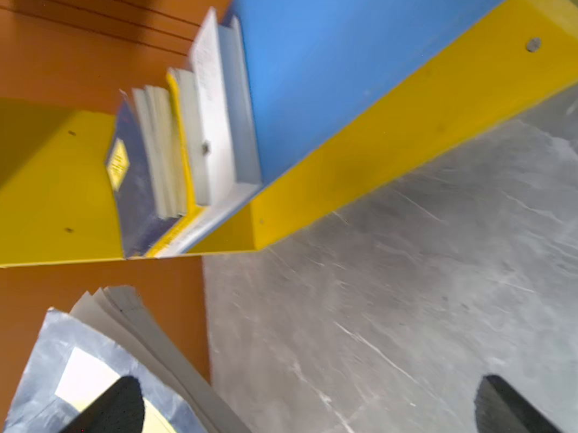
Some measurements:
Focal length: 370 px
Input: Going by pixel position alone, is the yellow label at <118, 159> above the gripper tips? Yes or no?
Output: yes
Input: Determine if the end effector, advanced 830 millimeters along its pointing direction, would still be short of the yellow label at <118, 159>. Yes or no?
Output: no
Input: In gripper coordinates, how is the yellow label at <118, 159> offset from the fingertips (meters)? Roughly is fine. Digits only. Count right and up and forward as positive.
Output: (-0.22, -0.08, 0.35)
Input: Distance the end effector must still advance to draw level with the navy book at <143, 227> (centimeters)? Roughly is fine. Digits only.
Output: 27
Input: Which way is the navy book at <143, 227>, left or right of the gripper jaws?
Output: left
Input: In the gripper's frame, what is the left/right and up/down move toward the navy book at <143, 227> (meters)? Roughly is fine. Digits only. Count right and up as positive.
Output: (-0.17, -0.12)
